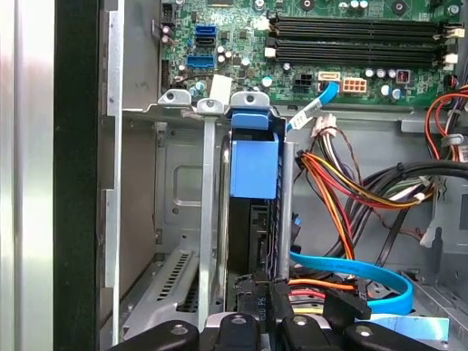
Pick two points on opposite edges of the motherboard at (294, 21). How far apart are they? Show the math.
Physical size: about 24.6 cm
Edge pixels: (160, 21), (459, 21)
Size in the image = 459 - 160 = 299 px
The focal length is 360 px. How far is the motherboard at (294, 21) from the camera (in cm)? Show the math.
Depth = focal length * physical size / size in the image = 360 * 24.6 / 299 = 29.6 cm
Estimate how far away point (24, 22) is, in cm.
32.5
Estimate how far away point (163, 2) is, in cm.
29.9
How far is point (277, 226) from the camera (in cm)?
17.6
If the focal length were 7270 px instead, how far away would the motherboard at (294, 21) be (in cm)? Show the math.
Depth = focal length * physical size / size in the image = 7270 * 24.6 / 299 = 598.1 cm
